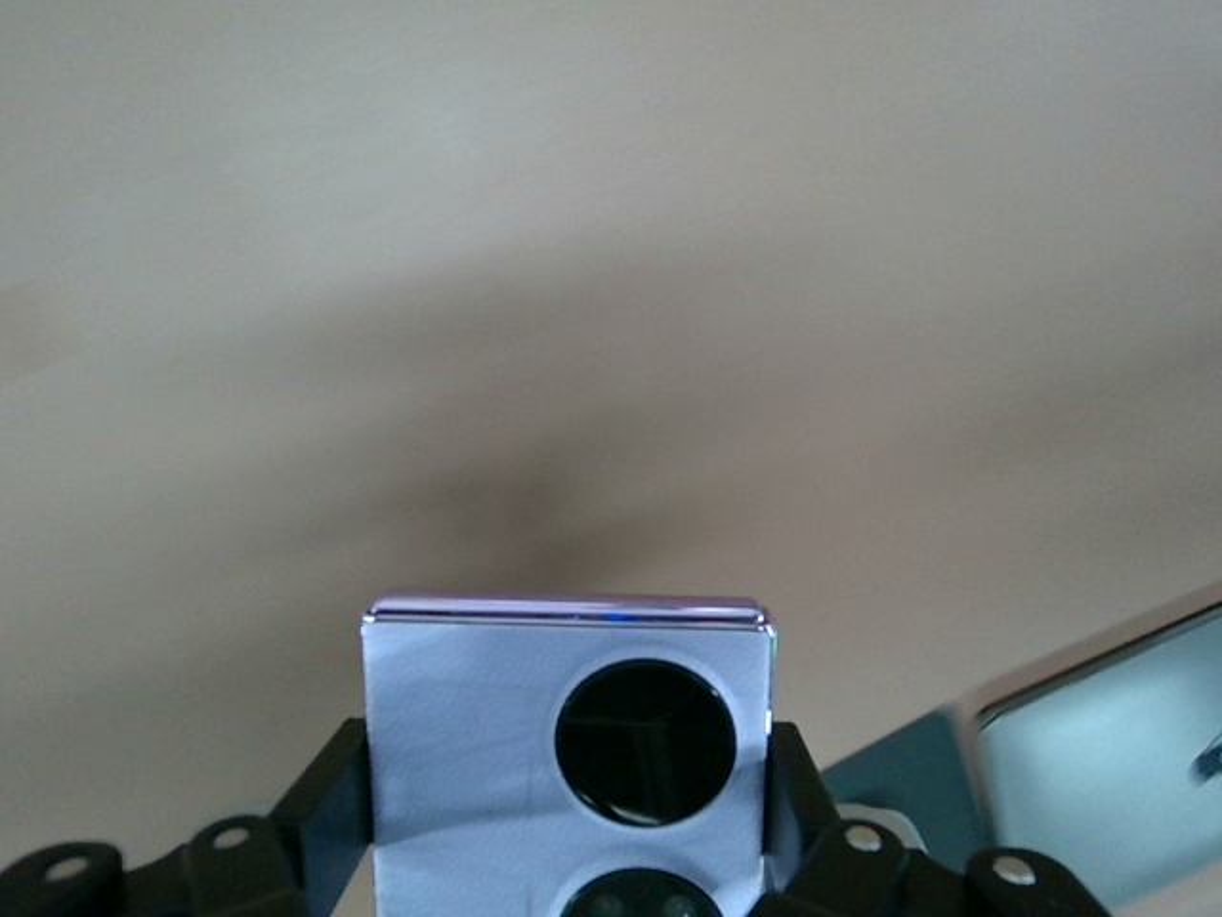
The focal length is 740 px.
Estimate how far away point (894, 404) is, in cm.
36.7
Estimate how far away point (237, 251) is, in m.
0.285
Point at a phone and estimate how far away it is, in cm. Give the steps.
Location: (568, 747)
Endpoints: (371, 755), (766, 755)
Apparent size = 766 - 371 = 395 px
True size ≈ 7.0 cm
Distance from the camera = focal length * true size / apparent size = 740 * 7.0 / 395 = 13.1 cm
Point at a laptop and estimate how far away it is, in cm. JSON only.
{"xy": [1117, 734], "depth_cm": 46.4}
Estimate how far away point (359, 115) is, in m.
0.280
